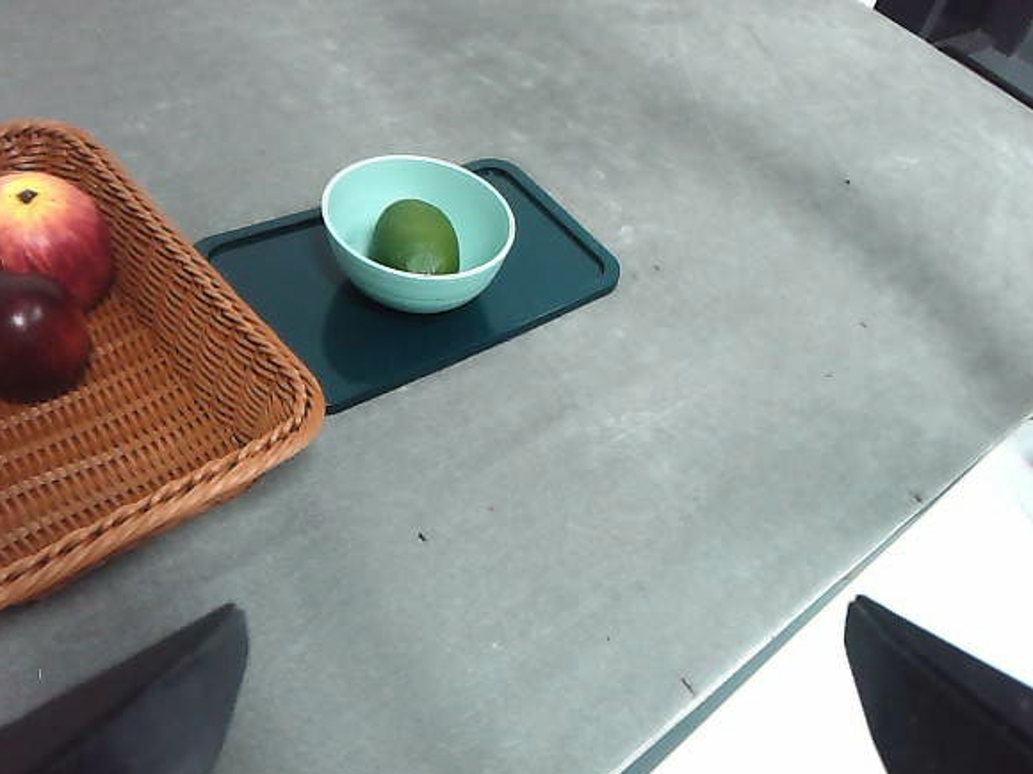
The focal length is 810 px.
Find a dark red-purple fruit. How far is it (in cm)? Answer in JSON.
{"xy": [20, 337], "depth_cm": 39.0}
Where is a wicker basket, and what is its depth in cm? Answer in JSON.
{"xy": [129, 447], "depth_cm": 42.0}
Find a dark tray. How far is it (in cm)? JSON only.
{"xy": [536, 267], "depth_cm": 58.5}
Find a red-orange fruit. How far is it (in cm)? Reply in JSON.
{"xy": [38, 233], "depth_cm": 41.6}
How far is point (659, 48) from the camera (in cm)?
84.3
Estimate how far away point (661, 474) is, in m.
0.49
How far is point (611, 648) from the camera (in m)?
0.41
